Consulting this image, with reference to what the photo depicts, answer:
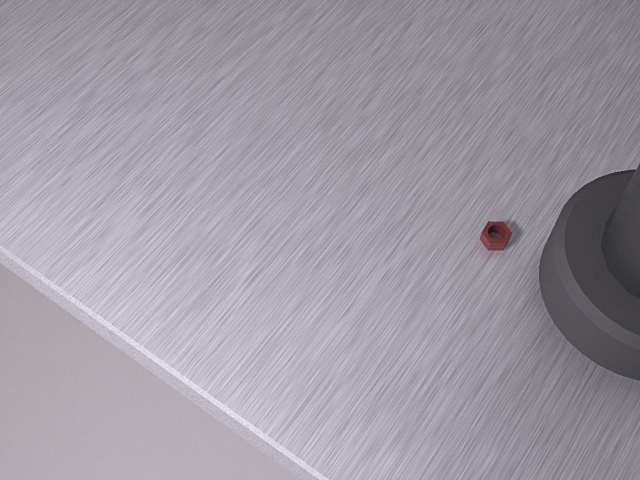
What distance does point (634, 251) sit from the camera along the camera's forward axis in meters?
0.321

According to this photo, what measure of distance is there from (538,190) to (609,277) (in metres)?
0.080

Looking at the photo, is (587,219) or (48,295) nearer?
(587,219)

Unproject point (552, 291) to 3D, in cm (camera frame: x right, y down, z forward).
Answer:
(10.4, 2.3, 35.8)

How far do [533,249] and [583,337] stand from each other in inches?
2.29

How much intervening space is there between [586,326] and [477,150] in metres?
0.121

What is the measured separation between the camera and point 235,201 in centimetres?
40.6

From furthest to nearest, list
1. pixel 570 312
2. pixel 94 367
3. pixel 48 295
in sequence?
pixel 94 367
pixel 48 295
pixel 570 312

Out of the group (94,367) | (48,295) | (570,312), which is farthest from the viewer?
(94,367)

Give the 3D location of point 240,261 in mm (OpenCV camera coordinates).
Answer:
(-39, 10, 388)

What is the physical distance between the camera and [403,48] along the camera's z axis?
1.510ft

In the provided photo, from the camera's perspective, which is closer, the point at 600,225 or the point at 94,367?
the point at 600,225

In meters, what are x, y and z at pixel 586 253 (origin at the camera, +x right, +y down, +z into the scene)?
(0.116, 0.006, 0.348)

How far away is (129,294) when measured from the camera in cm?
37.9

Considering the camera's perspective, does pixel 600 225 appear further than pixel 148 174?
No

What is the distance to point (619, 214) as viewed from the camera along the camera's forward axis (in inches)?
12.89

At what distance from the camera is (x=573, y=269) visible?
34.4 cm

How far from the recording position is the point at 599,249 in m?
0.349

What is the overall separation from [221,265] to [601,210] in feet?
0.585

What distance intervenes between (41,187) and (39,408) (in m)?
0.774

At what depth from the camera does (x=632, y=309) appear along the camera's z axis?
334 millimetres

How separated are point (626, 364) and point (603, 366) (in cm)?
1.3

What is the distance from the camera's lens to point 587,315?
1.103 feet
